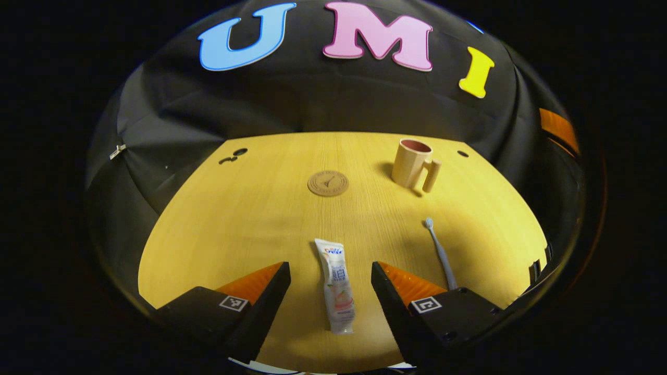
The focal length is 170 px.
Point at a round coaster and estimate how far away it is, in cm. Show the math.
Pixel: (328, 183)
Opposite edges: (307, 183), (348, 183)
Size in the image = 348 - 307 = 41 px
Real size ≈ 9.4 cm
Depth = focal length × real size / size in the image = 170 × 9.4 / 41 = 39.0 cm
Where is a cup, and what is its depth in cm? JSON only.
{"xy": [411, 163], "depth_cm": 32.0}
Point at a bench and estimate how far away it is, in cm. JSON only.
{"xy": [249, 219], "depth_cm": 28.9}
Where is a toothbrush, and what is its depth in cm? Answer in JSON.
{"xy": [441, 252], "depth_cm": 22.9}
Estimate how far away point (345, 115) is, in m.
0.51
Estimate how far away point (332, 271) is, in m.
0.20
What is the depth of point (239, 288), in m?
0.09
